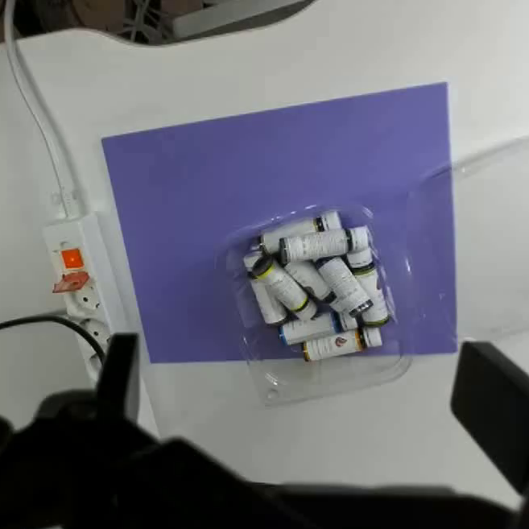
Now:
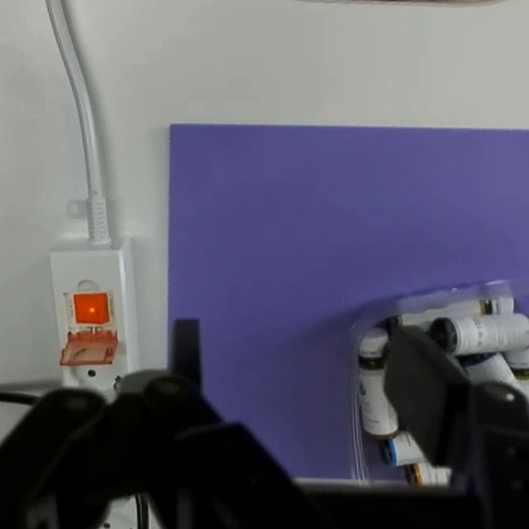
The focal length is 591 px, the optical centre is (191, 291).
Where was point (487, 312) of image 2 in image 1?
[319, 227]
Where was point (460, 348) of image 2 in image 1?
[291, 257]
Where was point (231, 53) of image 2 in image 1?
[127, 87]
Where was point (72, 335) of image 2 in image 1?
[64, 276]
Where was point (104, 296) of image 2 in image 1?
[77, 250]
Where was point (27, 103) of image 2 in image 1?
[21, 139]
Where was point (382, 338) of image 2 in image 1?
[257, 257]
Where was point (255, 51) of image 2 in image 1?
[141, 83]
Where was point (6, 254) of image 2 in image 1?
[28, 231]
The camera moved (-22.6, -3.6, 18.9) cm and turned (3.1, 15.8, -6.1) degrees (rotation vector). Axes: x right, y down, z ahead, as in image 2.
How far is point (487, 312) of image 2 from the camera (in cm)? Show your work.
Match in image 1: (319, 227)
Lens distortion: small
Without the rotation = (319, 227) rotated by (-3.1, -15.8, 6.1) degrees = (158, 265)
Shift in x = 158 - 487 = -329 px
Pixels from centre = 158 - 191 = -33 px
Depth = (focal length · move right - pixels from centre · move ahead) / shift = (591 · (-22.6) - (-33) · 18.9) / (-329) = (-13356.6 - (-623.7)) / (-329) = -12732.9 / (-329) = 38.7 cm
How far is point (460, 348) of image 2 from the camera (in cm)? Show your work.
Match in image 1: (291, 257)
Lens distortion: small
Without the rotation = (291, 257) rotated by (-3.1, -15.8, 6.1) degrees = (128, 291)
Shift in x = 128 - 460 = -332 px
Pixels from centre = 128 - 191 = -63 px
Depth = (focal length · move right - pixels from centre · move ahead) / shift = (591 · (-22.6) - (-63) · 18.9) / (-332) = (-13356.6 - (-1190.7)) / (-332) = -12165.9 / (-332) = 36.6 cm
